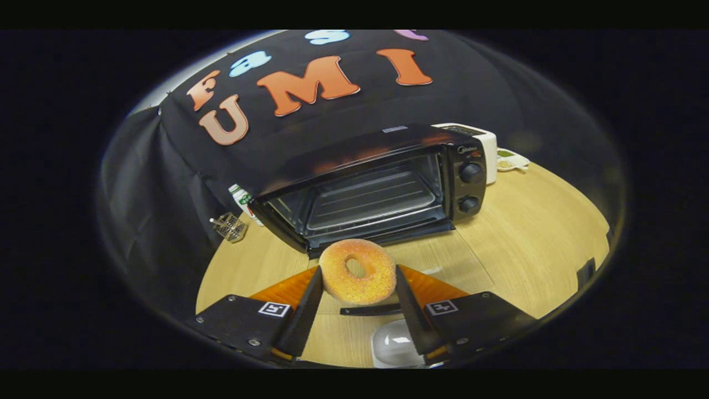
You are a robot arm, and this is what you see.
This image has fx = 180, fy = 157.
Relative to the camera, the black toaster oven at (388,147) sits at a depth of 10 inches.
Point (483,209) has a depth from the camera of 12 inches.
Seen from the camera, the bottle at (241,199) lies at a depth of 20 inches.
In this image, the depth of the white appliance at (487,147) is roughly 12 inches.
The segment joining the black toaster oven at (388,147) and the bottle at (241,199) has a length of 20 inches.
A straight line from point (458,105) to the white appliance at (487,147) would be 20 inches long.
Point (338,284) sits 5 inches from the camera.
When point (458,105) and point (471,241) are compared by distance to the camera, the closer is point (471,241).
